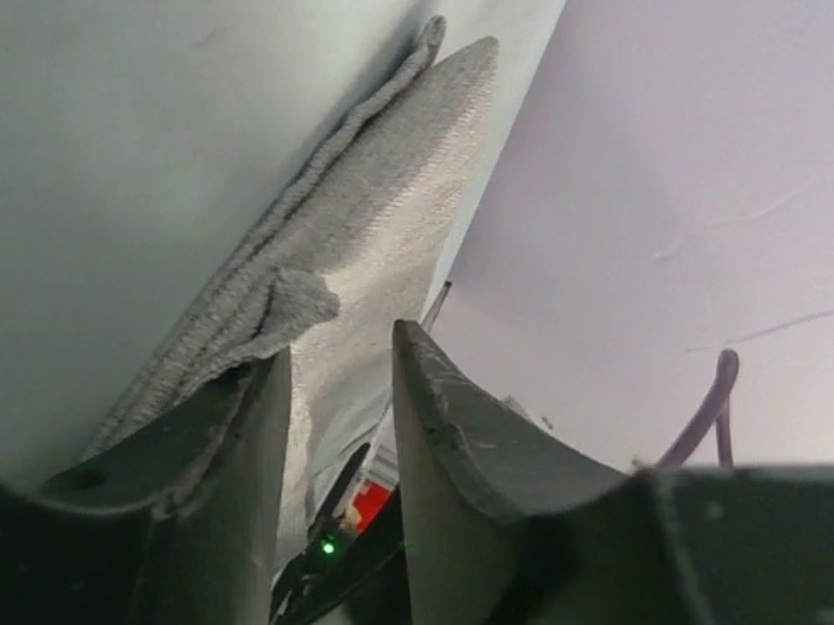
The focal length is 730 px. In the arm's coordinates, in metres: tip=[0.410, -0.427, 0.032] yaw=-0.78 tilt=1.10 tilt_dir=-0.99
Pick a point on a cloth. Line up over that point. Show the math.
Cloth: pixel (327, 273)
Spot straight below the gripper: (265, 298)
Error right in the picture ≈ 0.007 m
Error up in the picture ≈ 0.010 m
Picture right, in the arm's axes = (cos(yaw), sin(yaw)) = (cos(-0.78), sin(-0.78)) = (0.711, -0.703)
Picture up, in the arm's axes = (-sin(yaw), cos(yaw)) = (0.703, 0.711)
Move = error right × picture right + error up × picture up = 0.007 × (0.711, -0.703) + 0.010 × (0.703, 0.711) = (0.012, 0.002) m
New position = tip + move = (0.410, -0.427) + (0.012, 0.002) = (0.422, -0.425) m
Distance to move = √(0.012² + 0.002²) = 0.012 m
Lined up before moving (within 0.02 m)? 0.012 < 0.02, so yes
